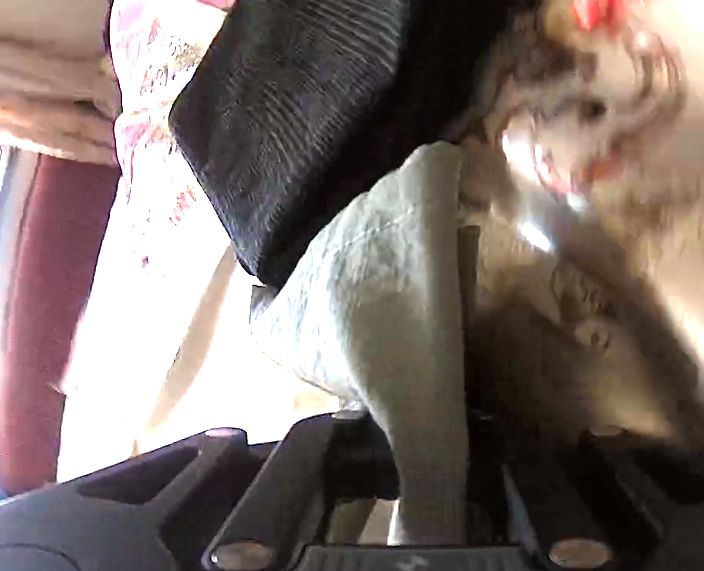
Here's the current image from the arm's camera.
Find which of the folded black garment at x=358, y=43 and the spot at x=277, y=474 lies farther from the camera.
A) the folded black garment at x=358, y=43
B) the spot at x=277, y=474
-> A
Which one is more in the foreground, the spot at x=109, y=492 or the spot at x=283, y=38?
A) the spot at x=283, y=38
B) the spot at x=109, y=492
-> B
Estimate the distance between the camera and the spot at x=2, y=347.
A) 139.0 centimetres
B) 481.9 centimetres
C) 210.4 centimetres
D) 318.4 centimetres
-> C
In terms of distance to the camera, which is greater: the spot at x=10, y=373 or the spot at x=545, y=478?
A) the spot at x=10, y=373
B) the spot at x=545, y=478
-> A
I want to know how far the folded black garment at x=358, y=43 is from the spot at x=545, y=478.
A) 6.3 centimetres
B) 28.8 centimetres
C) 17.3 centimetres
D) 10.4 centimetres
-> C
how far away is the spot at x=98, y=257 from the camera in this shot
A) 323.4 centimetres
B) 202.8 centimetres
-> B
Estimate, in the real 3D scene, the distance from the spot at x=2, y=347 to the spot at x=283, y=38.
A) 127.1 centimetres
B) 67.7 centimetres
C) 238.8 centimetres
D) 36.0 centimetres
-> C
